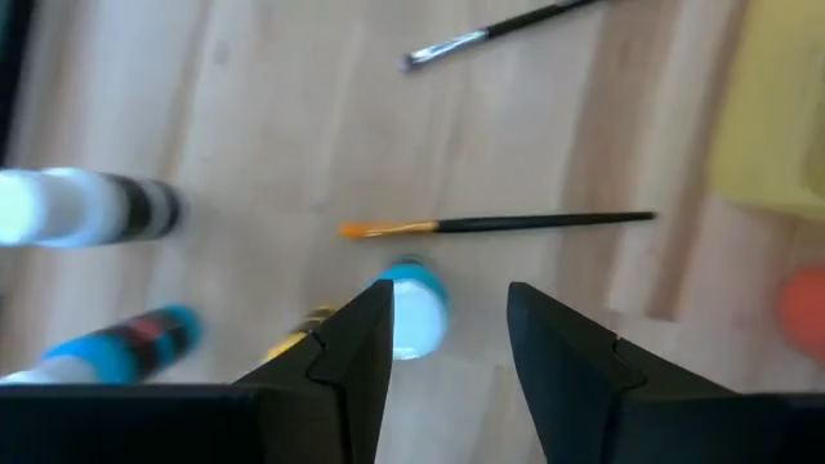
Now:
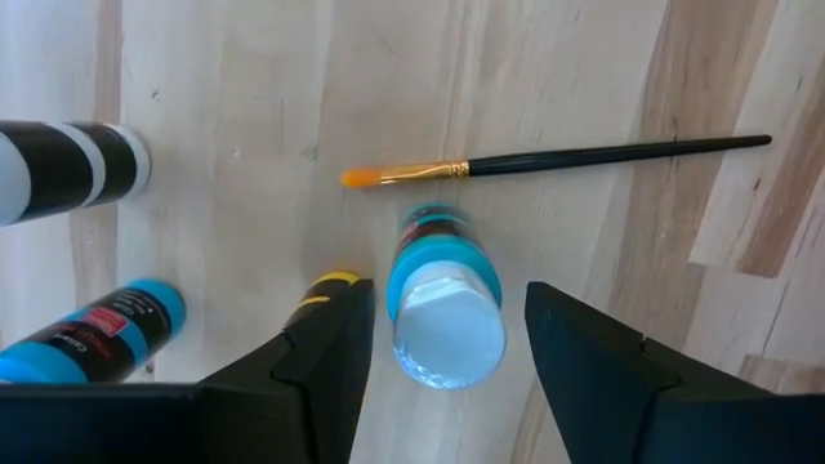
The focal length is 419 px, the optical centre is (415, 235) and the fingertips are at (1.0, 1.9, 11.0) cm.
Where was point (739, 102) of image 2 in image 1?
[633, 187]
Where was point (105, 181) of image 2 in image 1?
[167, 221]
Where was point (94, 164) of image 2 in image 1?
[160, 206]
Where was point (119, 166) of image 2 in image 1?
[171, 211]
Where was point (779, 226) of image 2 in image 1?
[671, 283]
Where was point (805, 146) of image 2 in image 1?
[682, 222]
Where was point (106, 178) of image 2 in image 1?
[167, 219]
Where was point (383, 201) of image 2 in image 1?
[371, 250]
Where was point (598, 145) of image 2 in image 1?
[534, 213]
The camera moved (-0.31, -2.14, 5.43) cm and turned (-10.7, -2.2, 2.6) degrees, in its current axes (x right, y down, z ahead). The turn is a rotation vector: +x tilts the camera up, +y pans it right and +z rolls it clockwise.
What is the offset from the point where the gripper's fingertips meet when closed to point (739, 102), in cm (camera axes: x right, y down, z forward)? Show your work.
Same point in image 1: (633, 187)
Lens distortion: small
With the camera's turn undone = (633, 187) rotated by (10.7, 2.2, -2.6) degrees = (659, 92)
Parallax in x = 659 - 739 = -80 px
Pixels from centre = 659 - 415 = 244 px
Depth = (focal length * move right - pixels from centre * move ahead) / parallax = (419 * (-0.31) - 244 * 5.43) / (-80) = (-129.89 - 1324.92) / (-80) = -1454.81 / (-80) = 18.2 cm
Right of the camera: about 14.3 cm
Down from the camera: about -5.8 cm
From the fingertips = (right, down, depth) - fingertips = (14.3, -5.8, 18.2) - (1.0, 1.9, 11.0) = (13.3, -7.7, 7.2) cm
Would closing now pinch that exact spot? no
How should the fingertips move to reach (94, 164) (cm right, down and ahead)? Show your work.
Same point in image 1: (160, 206)
Lens distortion: small
With the camera's turn undone = (160, 206) rotated by (10.7, 2.2, -2.6) degrees = (172, 139)
Parallax in x = 172 - 94 = 78 px
Pixels from centre = 172 - 415 = -243 px
Depth = (focal length * move right - pixels from centre * move ahead) / parallax = (419 * (-0.31) - (-243) * 5.43) / 78 = (-129.89 - (-1319.49)) / 78 = 1189.6 / 78 = 15.3 cm
Right of the camera: about -11.9 cm
Down from the camera: about -2.6 cm
From the fingertips = (right, down, depth) - fingertips = (-11.9, -2.6, 15.3) - (1.0, 1.9, 11.0) = (-12.9, -4.5, 4.3) cm
Would closing now pinch that exact spot? no
